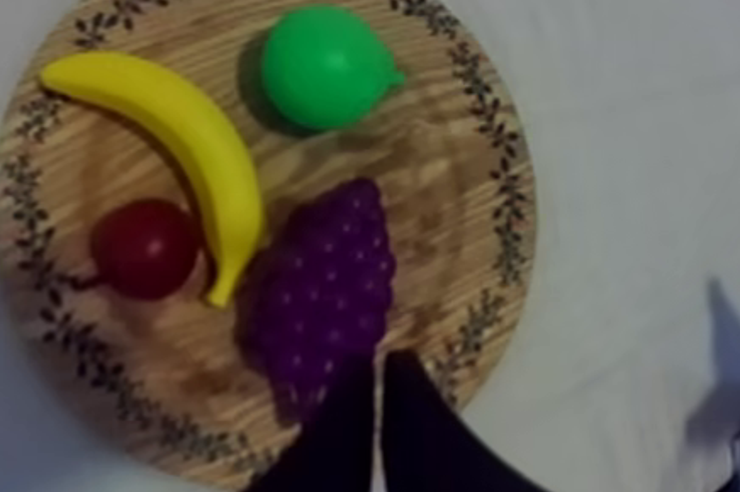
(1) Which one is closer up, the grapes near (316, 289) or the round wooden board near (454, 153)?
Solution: the grapes
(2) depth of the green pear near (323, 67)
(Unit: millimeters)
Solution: 337 mm
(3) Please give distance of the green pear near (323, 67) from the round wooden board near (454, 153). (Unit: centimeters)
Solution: 11.4 cm
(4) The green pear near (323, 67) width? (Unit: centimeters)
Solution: 7.0 cm
